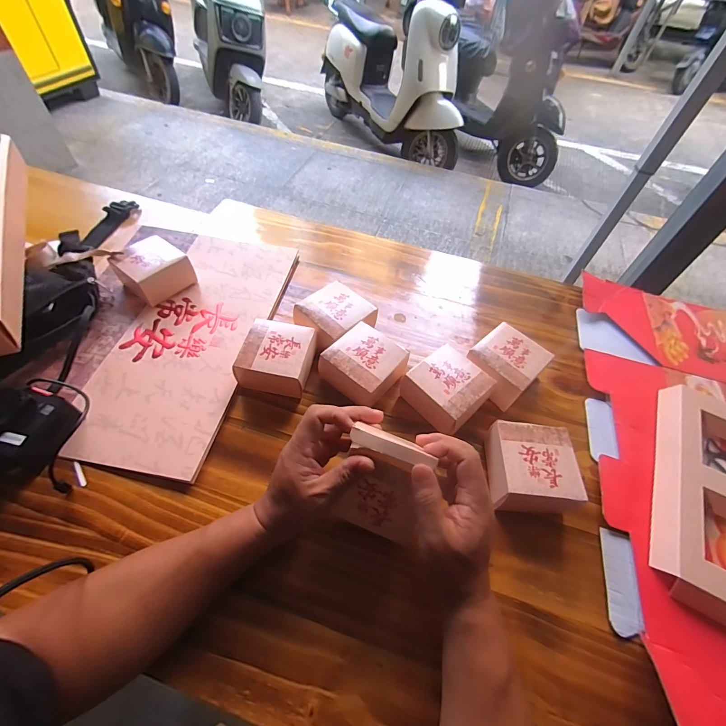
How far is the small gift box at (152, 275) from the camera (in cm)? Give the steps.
Edge pixels: (124, 286), (184, 253)
Physical span ≈ 10.7 cm
Span in the image = sqrt((184 - 124)^2 + (286 - 253)^2) = 68 px
Focal length ≈ 360 px
Depth = focal length * physical span / span in the image = 360 * 10.7 / 68 = 56.6 cm
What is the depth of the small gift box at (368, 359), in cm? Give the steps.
Edge pixels: (333, 342), (392, 386)
Physical span ≈ 9.8 cm
Span in the image = sqrt((392 - 333)^2 + (386 - 342)^2) = 74 px
Depth = focal length * physical span / span in the image = 360 * 9.8 / 74 = 47.7 cm
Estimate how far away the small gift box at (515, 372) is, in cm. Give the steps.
Edge pixels: (540, 345), (490, 400)
Physical span ≈ 10.4 cm
Span in the image = sqrt((540 - 490)^2 + (400 - 345)^2) = 74 px
Depth = focal length * physical span / span in the image = 360 * 10.4 / 74 = 50.6 cm
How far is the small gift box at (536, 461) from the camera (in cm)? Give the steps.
Edge pixels: (486, 470), (580, 471)
Physical span ≈ 10.8 cm
Span in the image = sqrt((580 - 486)^2 + (471 - 470)^2) = 94 px
Depth = focal length * physical span / span in the image = 360 * 10.8 / 94 = 41.4 cm
